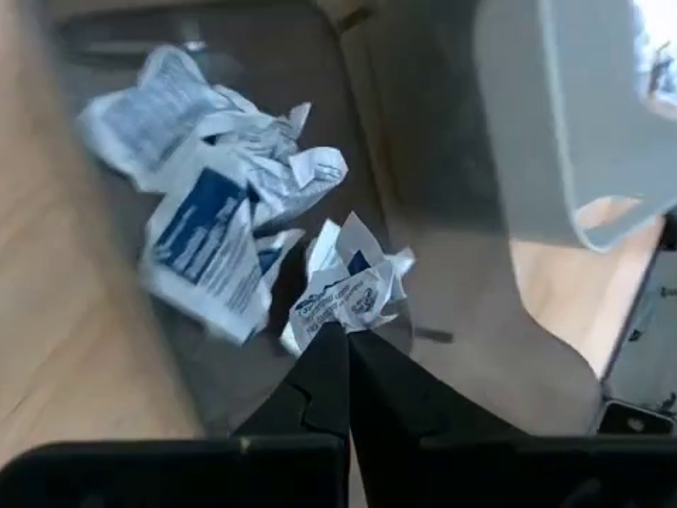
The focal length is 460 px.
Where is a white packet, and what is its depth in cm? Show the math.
Location: (208, 267)
Edge pixels: (190, 314), (244, 179)
Size in the image = sqrt((244 - 190)^2 + (314 - 179)^2) = 145 px
Actual size ≈ 4.5 cm
Distance = focal length * actual size / size in the image = 460 * 4.5 / 145 = 14.3 cm
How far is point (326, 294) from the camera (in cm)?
16.4
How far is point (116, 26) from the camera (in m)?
0.141
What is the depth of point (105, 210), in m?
0.142
